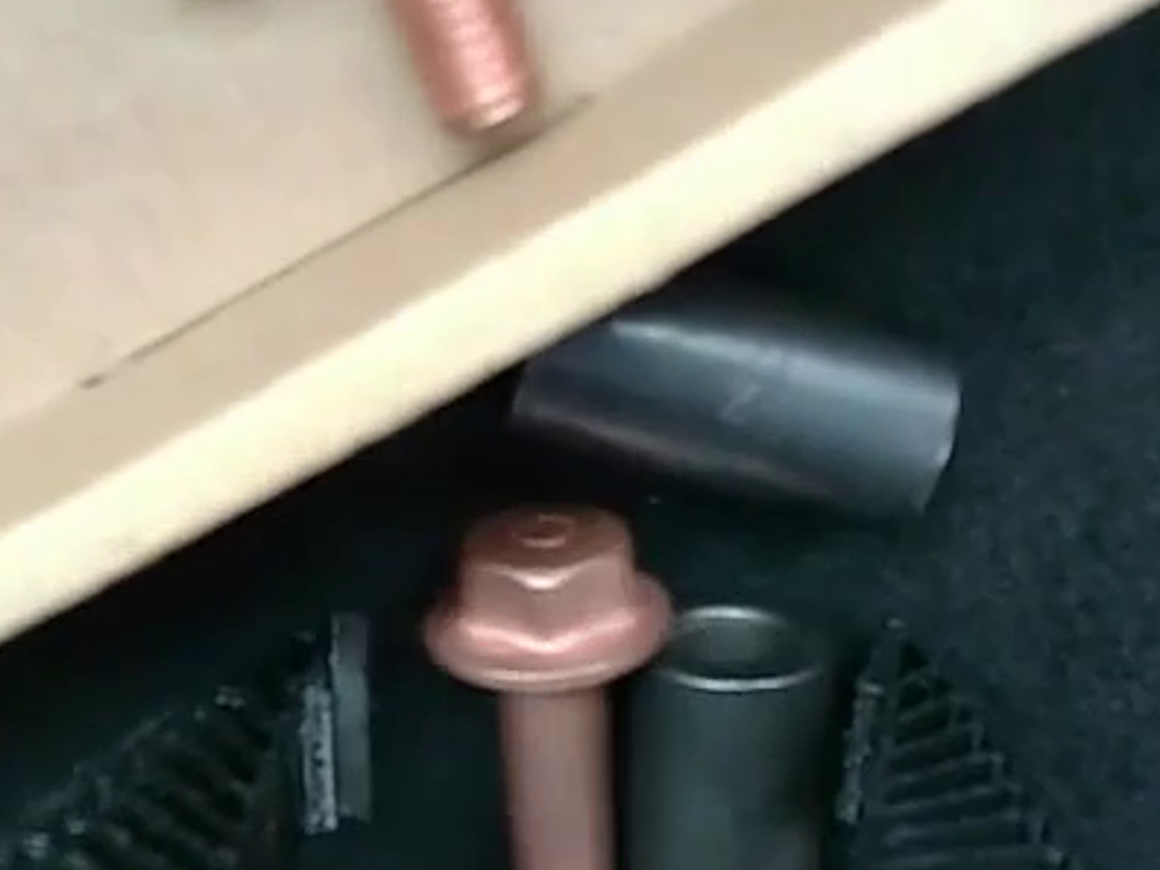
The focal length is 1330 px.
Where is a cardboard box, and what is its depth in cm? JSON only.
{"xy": [440, 361], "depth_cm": 8.1}
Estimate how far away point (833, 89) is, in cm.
7.7
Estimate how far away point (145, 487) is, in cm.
8.3
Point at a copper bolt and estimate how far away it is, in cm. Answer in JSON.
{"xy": [552, 657], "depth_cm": 10.5}
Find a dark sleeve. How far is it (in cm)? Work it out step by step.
Pixel: (727, 801)
Edge pixels: (621, 809), (823, 823)
Size in the image = √((823 - 621)² + (823 - 809)²) = 202 px
Real size ≈ 1.8 cm
Distance from the camera = focal length · real size / size in the image = 1330 · 1.8 / 202 = 11.9 cm
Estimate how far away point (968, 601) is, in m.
0.13
